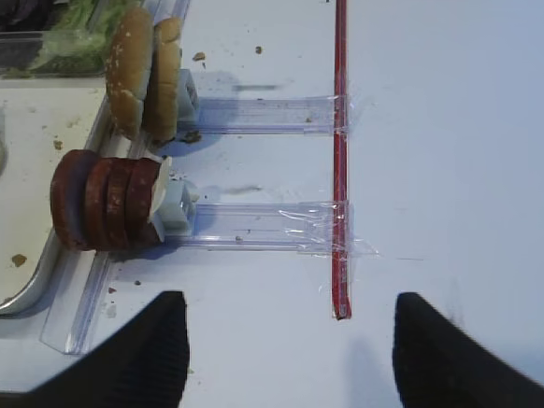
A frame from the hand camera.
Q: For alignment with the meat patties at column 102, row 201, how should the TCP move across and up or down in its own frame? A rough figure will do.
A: Left: 11cm, down: 2cm.
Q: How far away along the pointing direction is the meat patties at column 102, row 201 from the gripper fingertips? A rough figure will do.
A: 14cm.
